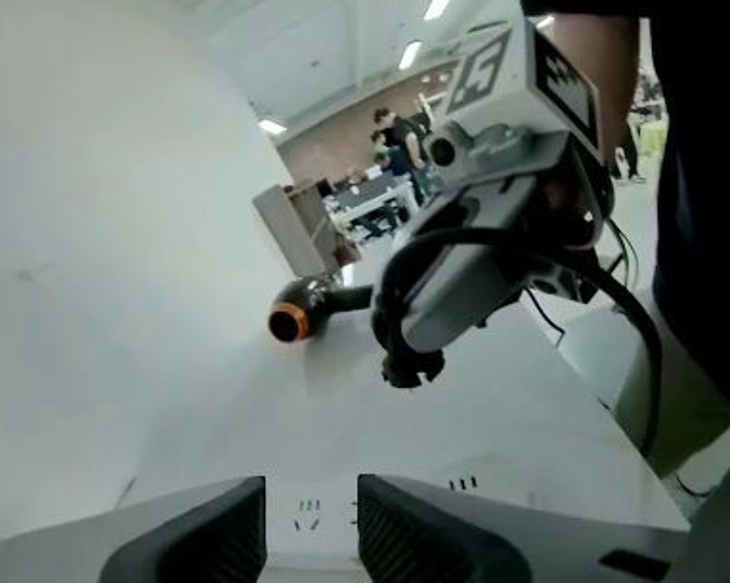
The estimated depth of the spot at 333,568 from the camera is 5 in.
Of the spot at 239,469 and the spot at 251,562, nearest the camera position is the spot at 251,562.
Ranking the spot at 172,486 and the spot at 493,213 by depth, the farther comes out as the spot at 172,486.
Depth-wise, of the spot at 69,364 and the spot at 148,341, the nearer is the spot at 69,364.
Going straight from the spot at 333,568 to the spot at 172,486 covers 10 in.
